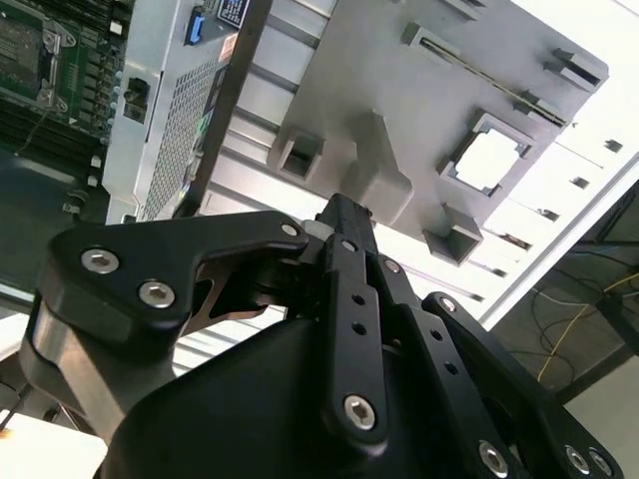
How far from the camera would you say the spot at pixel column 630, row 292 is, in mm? I'd estimate 1432 mm.
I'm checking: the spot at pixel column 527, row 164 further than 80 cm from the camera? no
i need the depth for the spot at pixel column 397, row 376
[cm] The camera is 8.5 cm from the spot at pixel column 397, row 376.
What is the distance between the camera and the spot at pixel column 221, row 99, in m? Around 0.326 m.
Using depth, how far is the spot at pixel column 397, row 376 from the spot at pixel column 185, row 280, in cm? I'd say 4.9 cm.
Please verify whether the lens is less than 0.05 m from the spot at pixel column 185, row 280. no
